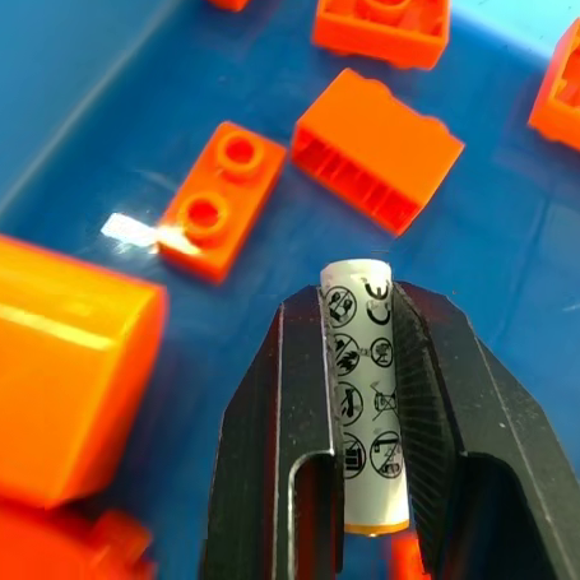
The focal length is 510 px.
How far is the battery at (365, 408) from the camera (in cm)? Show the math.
True span: about 4.8 cm
Opposite edges: (354, 260), (376, 534)
Span in pixels = sqrt((376 - 354)^2 + (534 - 260)^2) = 275 px
Depth = focal length * true span / span in pixels = 510 * 4.8 / 275 = 8.9 cm
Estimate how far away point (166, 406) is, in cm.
10.2
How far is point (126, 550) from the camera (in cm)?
8.4
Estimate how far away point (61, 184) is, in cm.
11.5
